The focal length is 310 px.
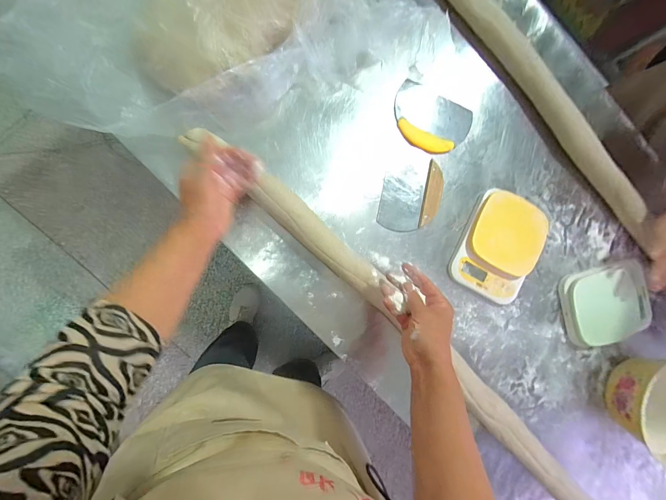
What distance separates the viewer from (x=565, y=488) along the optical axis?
1.875ft

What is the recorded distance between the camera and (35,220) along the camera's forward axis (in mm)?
1155

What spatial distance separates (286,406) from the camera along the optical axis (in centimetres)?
61.7

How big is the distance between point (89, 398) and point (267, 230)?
329 millimetres

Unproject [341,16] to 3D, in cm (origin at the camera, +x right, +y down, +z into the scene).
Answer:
(1.5, -40.4, 52.9)

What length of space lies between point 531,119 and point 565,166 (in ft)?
0.390

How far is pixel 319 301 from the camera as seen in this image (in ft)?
1.788

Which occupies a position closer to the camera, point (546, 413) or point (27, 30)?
point (27, 30)

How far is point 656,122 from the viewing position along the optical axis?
72.4cm

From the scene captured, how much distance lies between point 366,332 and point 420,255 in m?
0.174

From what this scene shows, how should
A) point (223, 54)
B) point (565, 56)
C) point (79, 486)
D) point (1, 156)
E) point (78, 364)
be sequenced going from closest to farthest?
point (79, 486) → point (78, 364) → point (223, 54) → point (565, 56) → point (1, 156)

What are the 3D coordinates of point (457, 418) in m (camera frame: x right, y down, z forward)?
(0.154, 0.209, 0.378)

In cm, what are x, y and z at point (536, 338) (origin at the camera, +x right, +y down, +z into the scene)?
(40.5, 17.7, 60.9)

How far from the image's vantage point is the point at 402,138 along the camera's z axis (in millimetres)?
577

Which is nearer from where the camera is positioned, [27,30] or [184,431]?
[184,431]

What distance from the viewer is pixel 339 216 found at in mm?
557

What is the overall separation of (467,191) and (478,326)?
10.45 inches

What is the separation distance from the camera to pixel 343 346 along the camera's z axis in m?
0.552

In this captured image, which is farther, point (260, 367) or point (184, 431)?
point (260, 367)

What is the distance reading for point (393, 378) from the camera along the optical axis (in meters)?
0.559

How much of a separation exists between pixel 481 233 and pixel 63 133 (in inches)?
58.45

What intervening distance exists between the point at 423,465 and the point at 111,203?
1372mm

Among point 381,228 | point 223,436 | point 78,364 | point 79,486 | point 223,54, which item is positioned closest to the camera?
point 79,486
